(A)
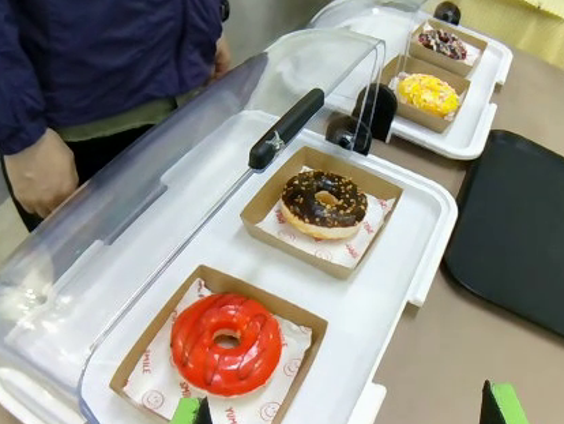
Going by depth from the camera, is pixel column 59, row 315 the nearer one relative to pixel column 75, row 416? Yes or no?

no

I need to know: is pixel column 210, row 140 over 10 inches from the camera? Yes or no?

yes

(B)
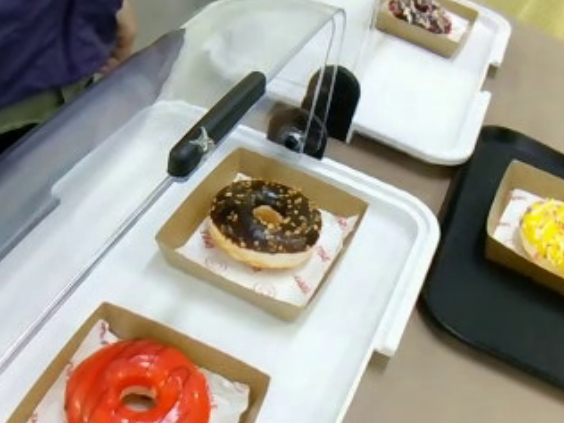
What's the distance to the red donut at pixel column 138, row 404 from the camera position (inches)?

15.3 inches

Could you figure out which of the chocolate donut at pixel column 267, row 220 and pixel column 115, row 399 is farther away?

the chocolate donut at pixel column 267, row 220

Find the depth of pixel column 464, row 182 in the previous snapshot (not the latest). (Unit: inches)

24.5 inches

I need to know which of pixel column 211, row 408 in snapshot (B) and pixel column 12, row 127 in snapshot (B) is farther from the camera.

pixel column 12, row 127 in snapshot (B)

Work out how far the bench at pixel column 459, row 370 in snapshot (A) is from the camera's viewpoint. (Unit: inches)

16.8 inches

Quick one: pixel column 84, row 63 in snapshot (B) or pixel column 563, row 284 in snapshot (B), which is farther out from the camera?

pixel column 84, row 63 in snapshot (B)

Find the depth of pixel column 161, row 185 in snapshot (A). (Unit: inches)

21.0 inches

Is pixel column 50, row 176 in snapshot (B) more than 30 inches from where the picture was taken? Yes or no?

no

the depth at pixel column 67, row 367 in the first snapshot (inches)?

14.9 inches

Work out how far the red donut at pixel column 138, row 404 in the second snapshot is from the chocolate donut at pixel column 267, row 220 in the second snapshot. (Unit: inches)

7.8 inches

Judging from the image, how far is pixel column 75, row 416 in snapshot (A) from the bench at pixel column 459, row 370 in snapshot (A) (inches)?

13.4 inches

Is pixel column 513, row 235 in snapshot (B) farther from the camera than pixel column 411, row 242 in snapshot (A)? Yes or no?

yes

